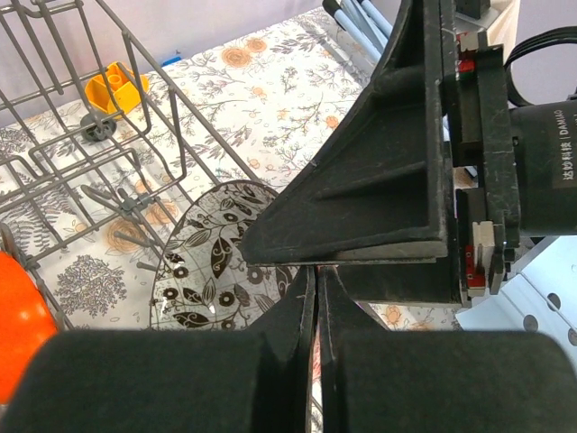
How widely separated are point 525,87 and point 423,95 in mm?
561

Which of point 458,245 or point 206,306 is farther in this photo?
point 206,306

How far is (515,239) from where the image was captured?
127mm

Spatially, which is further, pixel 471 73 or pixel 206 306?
pixel 206 306

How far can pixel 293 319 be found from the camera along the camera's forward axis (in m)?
0.090

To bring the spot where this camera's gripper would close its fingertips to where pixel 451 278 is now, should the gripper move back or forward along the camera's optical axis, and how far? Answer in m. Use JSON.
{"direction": "forward", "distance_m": 0.047}

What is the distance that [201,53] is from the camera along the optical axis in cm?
54.1

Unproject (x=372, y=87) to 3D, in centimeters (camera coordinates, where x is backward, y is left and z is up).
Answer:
(-13.6, -3.0, 4.6)

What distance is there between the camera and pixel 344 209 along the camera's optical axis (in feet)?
0.442

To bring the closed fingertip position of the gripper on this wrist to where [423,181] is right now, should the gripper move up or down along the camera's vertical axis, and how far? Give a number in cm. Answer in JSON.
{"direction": "up", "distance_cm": 3.1}

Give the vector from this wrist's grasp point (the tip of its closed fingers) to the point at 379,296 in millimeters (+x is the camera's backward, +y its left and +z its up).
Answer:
(-65, -39, -25)

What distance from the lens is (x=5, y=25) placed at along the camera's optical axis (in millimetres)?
338

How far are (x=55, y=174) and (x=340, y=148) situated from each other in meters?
0.383

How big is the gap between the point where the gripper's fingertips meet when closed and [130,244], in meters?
0.309

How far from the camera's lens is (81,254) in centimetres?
39.4

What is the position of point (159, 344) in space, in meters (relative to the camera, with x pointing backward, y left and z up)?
(-0.035, 0.011, -0.011)

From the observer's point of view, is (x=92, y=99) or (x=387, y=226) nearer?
(x=387, y=226)

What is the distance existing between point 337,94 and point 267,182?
184mm

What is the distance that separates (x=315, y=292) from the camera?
114 millimetres

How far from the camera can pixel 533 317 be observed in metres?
0.378

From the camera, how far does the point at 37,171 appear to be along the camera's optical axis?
1.408ft

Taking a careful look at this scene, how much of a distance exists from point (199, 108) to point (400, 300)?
1.255ft

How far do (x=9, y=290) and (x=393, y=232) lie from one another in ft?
0.855

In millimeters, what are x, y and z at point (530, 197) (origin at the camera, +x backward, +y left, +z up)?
(-139, -92, 7)

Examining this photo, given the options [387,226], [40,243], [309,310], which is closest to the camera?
[309,310]

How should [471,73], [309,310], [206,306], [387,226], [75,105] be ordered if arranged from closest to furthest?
[309,310], [387,226], [471,73], [206,306], [75,105]

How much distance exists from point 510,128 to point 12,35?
0.387 metres
